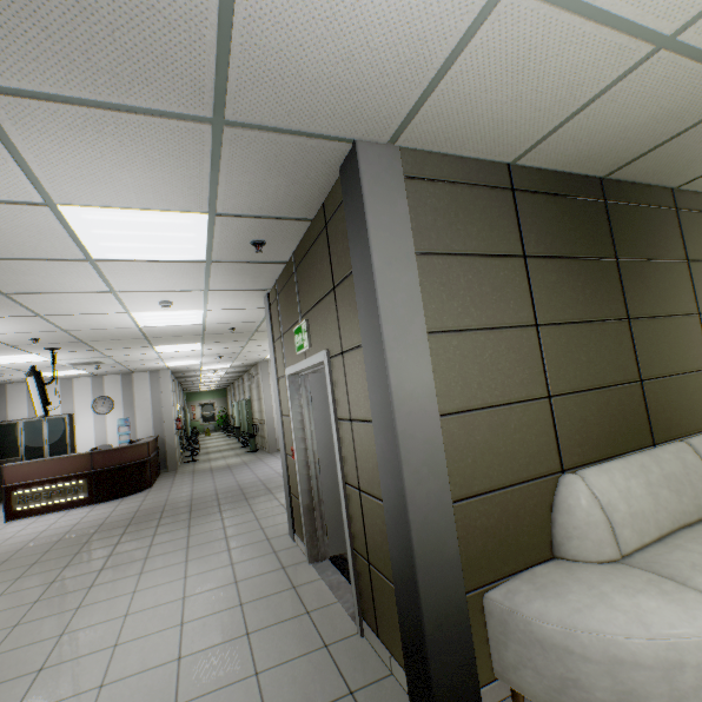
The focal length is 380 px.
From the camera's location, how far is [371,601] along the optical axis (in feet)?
8.73

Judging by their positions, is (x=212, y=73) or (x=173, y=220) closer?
(x=212, y=73)

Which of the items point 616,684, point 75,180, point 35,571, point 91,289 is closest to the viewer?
point 616,684

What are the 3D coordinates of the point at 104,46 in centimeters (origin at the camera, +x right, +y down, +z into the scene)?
(-98, -120, 151)

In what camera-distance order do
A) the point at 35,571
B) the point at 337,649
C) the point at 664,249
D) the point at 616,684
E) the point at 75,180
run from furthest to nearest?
the point at 35,571, the point at 664,249, the point at 337,649, the point at 75,180, the point at 616,684

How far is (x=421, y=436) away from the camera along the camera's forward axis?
6.97ft

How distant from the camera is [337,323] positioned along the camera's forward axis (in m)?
2.85

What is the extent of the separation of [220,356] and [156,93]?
9.62m

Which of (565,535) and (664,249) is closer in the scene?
(565,535)

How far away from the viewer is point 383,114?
208cm

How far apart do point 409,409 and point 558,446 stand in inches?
47.2

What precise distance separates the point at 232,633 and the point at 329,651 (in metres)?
0.90

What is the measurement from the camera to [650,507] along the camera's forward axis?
7.97 feet

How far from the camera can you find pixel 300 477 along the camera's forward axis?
4.22 meters

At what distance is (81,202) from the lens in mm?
2526

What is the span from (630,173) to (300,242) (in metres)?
2.84

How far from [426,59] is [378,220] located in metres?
0.77

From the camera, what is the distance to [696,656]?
1606 mm

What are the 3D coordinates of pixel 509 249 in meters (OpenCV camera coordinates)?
(1.11, -0.71, 2.63)

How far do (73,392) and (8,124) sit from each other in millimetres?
12107

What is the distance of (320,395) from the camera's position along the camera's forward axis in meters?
4.45

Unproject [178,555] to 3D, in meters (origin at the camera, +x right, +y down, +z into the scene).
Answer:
(-2.24, 2.65, 4.87)

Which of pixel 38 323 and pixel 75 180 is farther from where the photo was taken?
pixel 38 323
